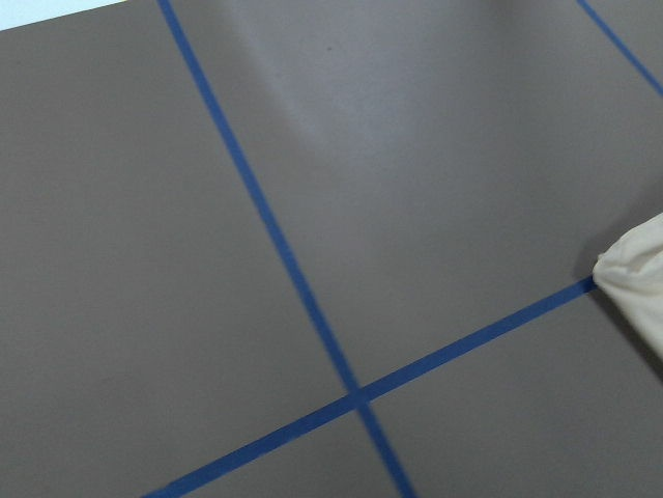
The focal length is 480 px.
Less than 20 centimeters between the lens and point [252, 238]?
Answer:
no
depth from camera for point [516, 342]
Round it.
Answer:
34 centimeters
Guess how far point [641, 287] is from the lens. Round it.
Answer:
36 centimeters
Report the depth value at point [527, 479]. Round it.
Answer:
31 centimeters
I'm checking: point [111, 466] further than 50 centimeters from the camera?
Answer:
no
